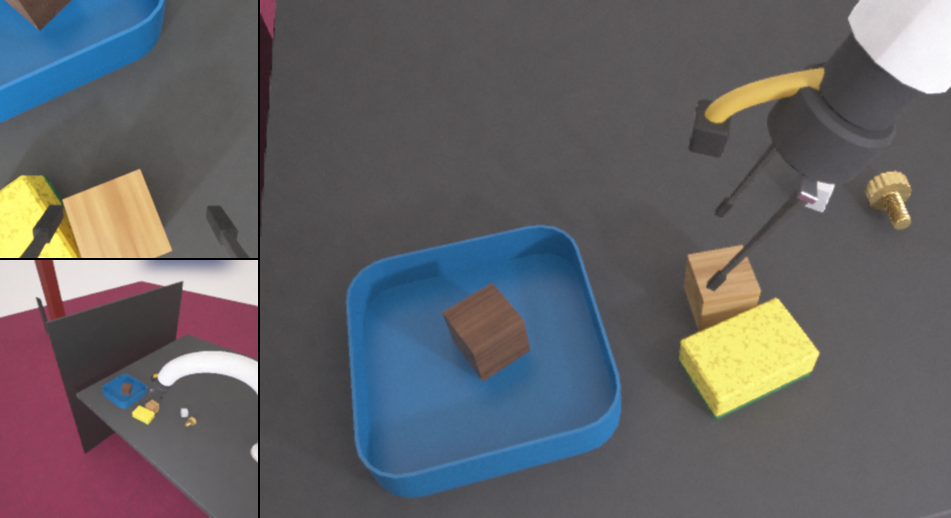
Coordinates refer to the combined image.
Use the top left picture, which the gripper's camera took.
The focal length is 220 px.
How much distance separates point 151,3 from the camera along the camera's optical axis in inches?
7.80

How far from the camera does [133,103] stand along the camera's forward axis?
183 mm

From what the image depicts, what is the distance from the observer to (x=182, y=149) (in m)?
0.173

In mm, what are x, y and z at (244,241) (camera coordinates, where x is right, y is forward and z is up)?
(87, 156, -84)

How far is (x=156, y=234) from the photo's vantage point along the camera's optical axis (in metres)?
0.117

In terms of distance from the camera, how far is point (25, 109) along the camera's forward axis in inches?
7.23

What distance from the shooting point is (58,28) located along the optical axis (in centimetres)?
19.8

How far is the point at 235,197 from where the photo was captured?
0.535 ft

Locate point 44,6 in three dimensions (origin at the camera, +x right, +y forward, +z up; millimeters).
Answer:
(-67, 185, 97)

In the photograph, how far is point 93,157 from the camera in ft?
0.576

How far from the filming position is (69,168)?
0.573 ft
